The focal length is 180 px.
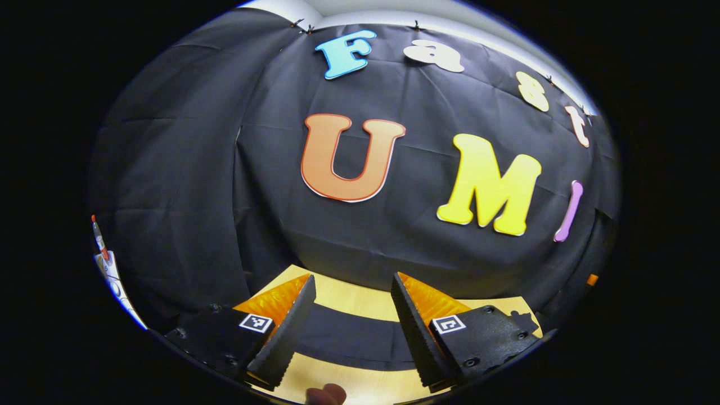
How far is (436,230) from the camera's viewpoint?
0.436 m

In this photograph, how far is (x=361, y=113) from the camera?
0.427m

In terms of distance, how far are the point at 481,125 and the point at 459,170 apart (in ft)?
0.577

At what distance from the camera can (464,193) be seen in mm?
405

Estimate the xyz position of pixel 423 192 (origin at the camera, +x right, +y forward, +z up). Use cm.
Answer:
(16.1, 42.7, 3.5)

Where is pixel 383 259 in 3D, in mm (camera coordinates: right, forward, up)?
(70, 479, -171)

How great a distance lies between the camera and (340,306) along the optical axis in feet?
1.480

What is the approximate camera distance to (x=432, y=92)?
1.247 ft

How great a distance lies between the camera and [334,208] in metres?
0.474

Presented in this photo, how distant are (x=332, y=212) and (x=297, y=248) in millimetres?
194

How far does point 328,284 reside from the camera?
54.4 centimetres

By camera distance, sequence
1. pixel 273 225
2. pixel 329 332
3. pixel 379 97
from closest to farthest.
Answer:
pixel 329 332
pixel 379 97
pixel 273 225

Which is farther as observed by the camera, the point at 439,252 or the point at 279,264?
the point at 279,264

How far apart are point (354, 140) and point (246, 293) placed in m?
0.842

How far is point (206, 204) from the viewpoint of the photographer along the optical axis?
47.1cm

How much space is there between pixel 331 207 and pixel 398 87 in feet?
1.421

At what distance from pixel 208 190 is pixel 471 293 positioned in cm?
100.9

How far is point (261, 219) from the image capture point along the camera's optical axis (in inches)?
21.96

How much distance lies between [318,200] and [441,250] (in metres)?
0.372

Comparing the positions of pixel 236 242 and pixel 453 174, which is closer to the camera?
pixel 453 174

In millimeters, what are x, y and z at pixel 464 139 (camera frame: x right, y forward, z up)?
(274, 381, 192)

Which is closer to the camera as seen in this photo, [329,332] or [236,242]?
[329,332]

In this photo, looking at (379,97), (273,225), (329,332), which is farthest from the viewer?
(273,225)
